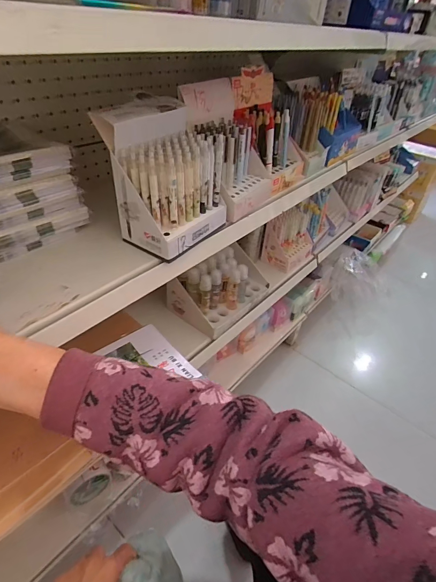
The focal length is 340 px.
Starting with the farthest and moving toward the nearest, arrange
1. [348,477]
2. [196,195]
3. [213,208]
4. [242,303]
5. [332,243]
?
[332,243] → [242,303] → [213,208] → [196,195] → [348,477]

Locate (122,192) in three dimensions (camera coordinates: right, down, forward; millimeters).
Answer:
(-134, -138, 480)

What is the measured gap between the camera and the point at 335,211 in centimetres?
124.2

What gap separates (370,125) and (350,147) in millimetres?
155

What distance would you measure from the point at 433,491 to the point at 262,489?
3.722 ft

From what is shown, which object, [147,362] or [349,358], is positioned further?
[349,358]

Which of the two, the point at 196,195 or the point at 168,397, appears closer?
the point at 168,397

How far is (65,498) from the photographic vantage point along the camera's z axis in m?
0.647

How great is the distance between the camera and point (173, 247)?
1.629 ft

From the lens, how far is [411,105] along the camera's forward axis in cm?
122.2

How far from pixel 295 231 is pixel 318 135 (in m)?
0.267

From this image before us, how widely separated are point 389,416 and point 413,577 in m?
1.034

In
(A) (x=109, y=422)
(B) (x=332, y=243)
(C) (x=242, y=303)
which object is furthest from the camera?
(B) (x=332, y=243)

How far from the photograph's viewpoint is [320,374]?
1.220m

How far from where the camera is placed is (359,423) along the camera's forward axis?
1.144m

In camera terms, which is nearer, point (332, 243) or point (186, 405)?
point (186, 405)

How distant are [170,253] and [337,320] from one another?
99.7 cm

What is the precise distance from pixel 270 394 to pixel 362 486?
1.123m

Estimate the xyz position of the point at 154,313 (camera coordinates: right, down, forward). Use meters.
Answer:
(-0.194, 0.070, 1.052)

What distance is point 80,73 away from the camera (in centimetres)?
58.8

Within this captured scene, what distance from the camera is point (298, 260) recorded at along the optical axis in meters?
1.000

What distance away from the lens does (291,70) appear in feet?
3.511

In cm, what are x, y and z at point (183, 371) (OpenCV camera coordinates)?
(-5.6, 13.2, 56.2)
